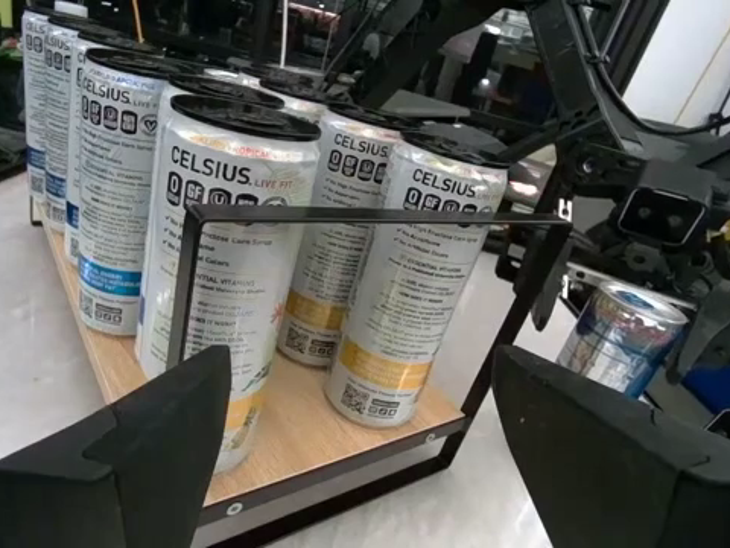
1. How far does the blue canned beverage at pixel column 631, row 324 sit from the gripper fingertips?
0.261 metres.
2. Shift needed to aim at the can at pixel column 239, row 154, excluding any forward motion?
Left: 0.033 metres, up: 0.039 metres.
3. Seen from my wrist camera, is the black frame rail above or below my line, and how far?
Up: 0.024 metres.
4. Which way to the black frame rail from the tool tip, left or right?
Left.
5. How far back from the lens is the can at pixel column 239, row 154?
0.153 metres.
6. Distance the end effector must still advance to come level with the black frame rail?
0.044 metres.
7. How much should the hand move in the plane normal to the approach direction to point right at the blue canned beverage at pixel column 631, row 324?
Right: 0.182 metres, down: 0.072 metres.
